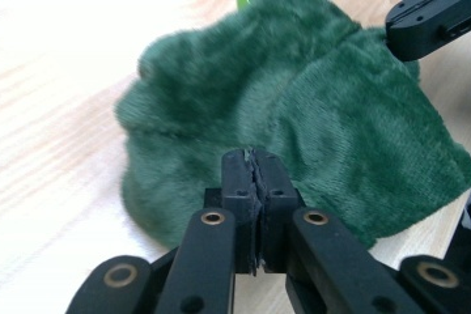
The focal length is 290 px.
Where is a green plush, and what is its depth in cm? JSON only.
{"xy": [284, 81], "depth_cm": 14.0}
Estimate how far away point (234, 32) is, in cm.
14.4
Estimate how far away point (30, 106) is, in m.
0.164
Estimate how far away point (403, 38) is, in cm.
14.4
